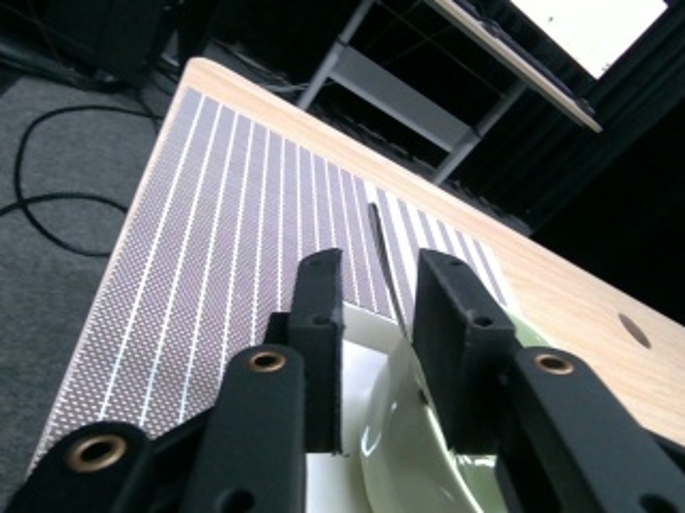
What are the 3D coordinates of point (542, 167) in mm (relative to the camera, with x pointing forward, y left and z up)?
(2610, -1122, 499)

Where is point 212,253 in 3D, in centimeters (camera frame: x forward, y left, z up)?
(23.0, 6.4, 0.2)

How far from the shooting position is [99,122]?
129.2 cm

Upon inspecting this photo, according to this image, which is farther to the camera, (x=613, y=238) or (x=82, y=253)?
(x=613, y=238)

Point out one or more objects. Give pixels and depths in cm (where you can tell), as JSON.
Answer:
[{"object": "striped woven placemat", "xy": [206, 246], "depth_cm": 23.0}, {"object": "spoon handle", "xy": [384, 261]}, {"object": "pale green bowl", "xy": [420, 449], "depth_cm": 13.5}]

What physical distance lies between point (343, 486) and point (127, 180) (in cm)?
120.7

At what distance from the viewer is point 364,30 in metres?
2.034

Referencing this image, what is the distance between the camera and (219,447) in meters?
0.051

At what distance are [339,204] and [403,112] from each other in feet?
6.082

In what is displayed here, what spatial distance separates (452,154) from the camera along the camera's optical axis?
219.5 cm

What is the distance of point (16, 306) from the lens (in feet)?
2.717

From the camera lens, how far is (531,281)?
461mm

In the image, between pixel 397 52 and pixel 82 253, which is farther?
pixel 397 52

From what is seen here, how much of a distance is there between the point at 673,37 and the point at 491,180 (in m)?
1.051

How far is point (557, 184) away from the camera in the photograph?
8.811ft

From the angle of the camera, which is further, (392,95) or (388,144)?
(388,144)

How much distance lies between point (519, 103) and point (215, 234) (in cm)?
246.3

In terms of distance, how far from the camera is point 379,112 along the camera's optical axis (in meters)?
2.428
